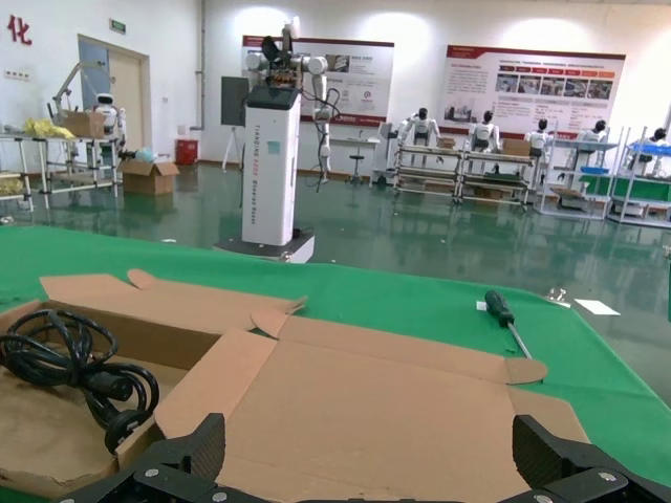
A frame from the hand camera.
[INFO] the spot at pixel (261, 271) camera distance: 0.8 m.
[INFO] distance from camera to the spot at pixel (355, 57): 6.4 m.
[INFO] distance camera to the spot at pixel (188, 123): 6.9 m.
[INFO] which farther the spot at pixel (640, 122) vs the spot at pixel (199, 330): The spot at pixel (640, 122).
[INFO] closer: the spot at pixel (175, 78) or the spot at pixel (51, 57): The spot at pixel (51, 57).
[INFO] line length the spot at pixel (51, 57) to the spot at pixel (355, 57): 4.1 m.
